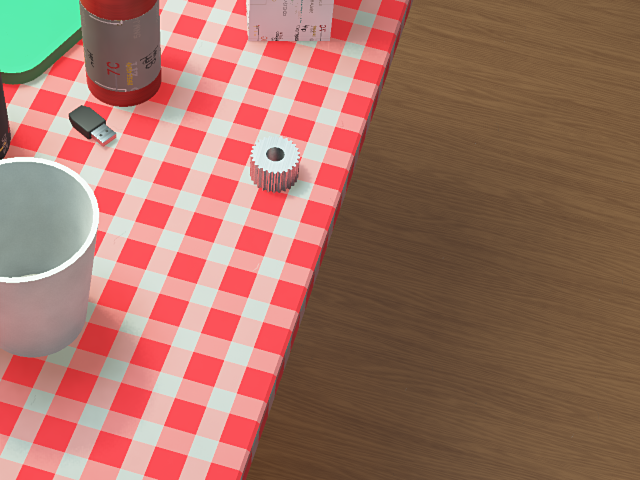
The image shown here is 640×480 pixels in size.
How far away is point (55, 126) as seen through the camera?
3.019 feet

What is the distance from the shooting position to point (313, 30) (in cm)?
97.4

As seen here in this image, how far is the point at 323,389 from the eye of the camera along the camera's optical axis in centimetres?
152.5

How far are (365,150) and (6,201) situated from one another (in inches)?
38.13

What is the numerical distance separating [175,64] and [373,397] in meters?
0.65

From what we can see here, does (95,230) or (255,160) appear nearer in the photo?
(95,230)

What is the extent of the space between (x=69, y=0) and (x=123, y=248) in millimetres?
217

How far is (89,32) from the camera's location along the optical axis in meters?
0.89

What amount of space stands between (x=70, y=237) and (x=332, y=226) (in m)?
0.18

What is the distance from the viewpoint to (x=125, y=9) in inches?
34.00

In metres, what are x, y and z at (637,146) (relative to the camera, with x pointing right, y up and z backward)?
(0.402, 0.118, -1.768)

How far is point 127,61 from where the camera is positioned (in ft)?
2.95

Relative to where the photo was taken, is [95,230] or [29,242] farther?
[29,242]

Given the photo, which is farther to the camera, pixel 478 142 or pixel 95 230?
pixel 478 142

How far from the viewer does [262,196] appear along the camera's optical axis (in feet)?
2.94

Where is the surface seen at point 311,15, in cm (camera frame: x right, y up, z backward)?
(-0.6, 15.4, -96.2)

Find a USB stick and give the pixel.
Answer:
(91, 125)

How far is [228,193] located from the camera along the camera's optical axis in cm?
89.7
